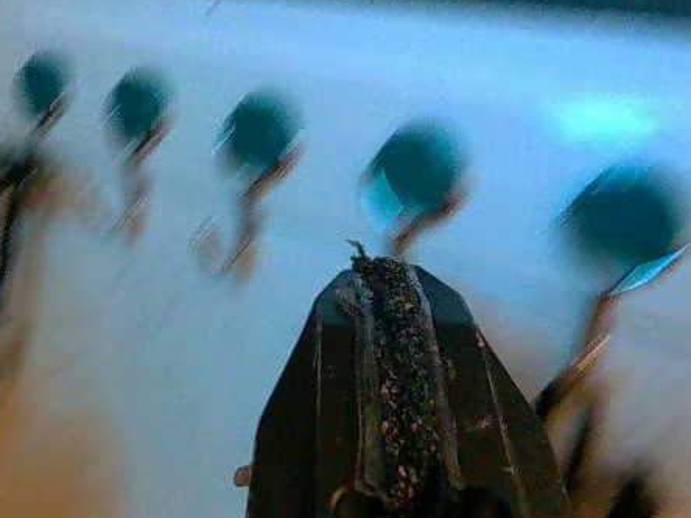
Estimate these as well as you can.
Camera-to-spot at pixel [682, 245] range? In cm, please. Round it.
About 12 centimeters.
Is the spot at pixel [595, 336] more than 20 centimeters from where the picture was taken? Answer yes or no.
No.
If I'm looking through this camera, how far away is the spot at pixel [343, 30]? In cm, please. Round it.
About 15 centimeters.
